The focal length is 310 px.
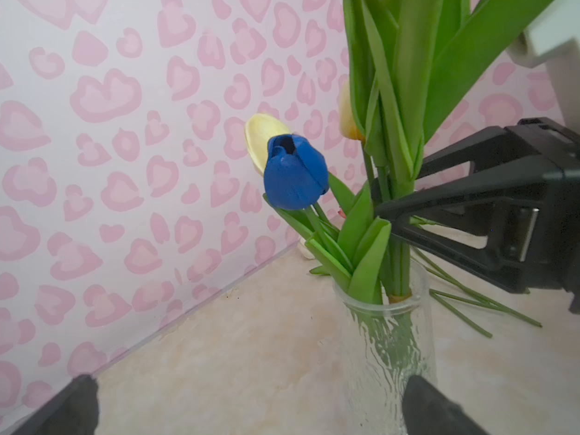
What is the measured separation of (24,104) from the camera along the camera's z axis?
0.37 meters

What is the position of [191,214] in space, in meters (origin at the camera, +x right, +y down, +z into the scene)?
(-0.183, -0.006, 0.550)

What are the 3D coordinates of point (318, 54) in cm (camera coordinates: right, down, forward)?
(5.4, -31.7, 66.1)

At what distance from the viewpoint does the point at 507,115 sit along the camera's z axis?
2.153 feet

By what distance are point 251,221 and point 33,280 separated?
380 mm

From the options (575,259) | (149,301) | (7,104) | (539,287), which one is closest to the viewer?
(575,259)

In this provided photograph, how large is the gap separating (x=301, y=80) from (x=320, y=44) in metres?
0.08

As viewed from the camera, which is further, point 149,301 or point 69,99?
point 149,301

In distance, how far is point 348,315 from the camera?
9.51 inches

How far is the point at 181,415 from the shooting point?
388 millimetres

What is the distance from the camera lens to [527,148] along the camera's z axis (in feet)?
0.59

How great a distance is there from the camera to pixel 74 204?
42.6 centimetres

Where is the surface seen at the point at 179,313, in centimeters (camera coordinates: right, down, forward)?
(-21.5, 17.2, 57.3)

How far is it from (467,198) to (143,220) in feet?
1.54

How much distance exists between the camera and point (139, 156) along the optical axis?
0.47 meters

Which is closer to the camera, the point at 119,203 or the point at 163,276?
the point at 119,203

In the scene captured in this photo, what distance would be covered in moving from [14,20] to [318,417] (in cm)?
58.8

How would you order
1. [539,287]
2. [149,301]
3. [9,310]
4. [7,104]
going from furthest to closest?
1. [149,301]
2. [9,310]
3. [7,104]
4. [539,287]

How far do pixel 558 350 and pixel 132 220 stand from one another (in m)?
0.58

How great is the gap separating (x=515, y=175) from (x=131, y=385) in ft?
1.66

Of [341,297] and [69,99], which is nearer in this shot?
[341,297]

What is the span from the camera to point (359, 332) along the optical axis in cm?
24.0

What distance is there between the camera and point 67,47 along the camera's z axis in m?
0.39
